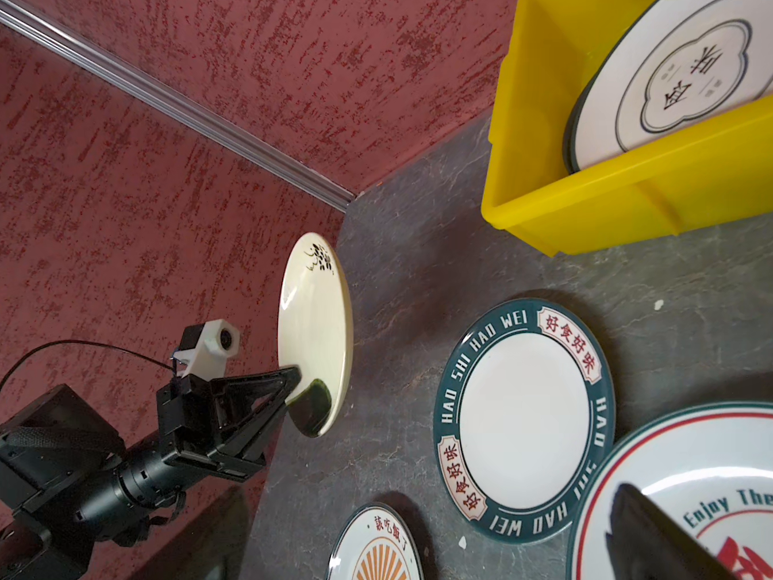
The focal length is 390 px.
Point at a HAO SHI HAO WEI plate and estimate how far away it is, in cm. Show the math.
Location: (523, 408)
Edge pixels: (467, 519), (575, 316)
Apparent span = sqrt((575 - 467)^2 + (519 - 316)^2) = 230 px
Real span: about 17.8 cm
Depth = focal length * real span / apparent span = 390 * 17.8 / 230 = 30.2 cm
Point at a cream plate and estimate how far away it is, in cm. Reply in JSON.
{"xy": [316, 310], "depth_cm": 34.7}
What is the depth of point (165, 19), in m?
0.562
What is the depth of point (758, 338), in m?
0.223
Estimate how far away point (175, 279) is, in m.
0.710
